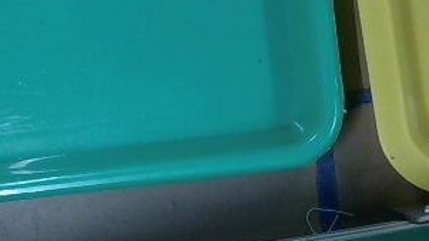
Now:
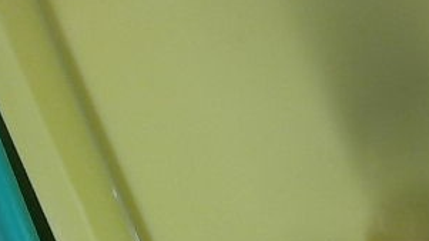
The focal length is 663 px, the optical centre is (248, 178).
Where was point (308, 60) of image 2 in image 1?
out of view
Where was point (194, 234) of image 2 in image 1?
out of view
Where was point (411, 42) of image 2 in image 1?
out of view
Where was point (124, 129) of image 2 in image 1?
out of view
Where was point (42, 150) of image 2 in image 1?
out of view
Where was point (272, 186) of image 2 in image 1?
out of view
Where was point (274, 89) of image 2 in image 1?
out of view
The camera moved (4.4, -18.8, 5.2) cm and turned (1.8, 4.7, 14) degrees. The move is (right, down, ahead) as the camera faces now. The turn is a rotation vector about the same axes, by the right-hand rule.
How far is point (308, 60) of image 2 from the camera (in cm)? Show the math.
In image 1: out of view, so can't triangulate
Depth by eye ≈ 29.1 cm
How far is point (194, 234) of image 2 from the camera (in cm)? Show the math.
In image 1: out of view, so can't triangulate
Depth by eye ≈ 29.0 cm
